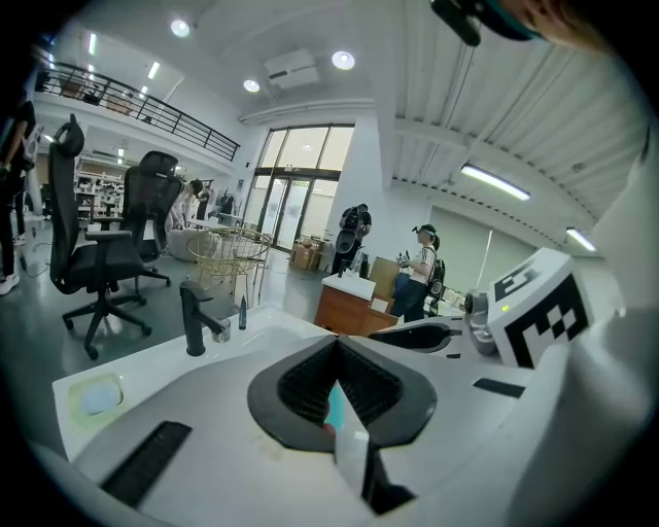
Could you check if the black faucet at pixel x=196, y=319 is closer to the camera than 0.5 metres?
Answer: Yep.
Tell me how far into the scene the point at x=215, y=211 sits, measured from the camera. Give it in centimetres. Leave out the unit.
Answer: 424.7
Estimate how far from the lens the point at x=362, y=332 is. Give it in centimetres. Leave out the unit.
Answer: 117.7
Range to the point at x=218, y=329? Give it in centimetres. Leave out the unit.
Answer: 23.4
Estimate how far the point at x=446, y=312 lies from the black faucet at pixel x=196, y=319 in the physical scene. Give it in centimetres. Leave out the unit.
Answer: 429.5
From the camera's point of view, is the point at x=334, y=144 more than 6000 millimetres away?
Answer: Nope.
